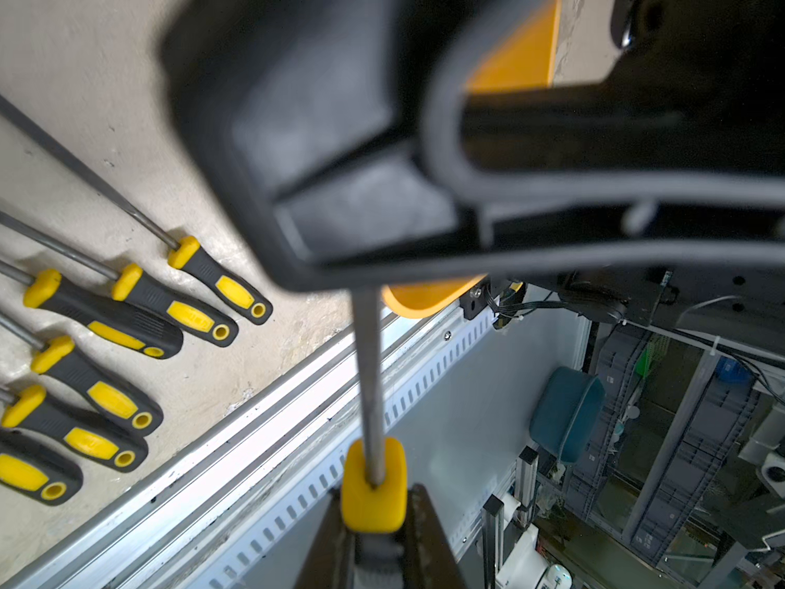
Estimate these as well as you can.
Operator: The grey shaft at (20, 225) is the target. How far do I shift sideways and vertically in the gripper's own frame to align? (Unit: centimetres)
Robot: Move the gripper 13 centimetres left and 6 centimetres up.
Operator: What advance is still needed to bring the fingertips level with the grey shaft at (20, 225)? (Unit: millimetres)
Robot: Roughly 62 millimetres.
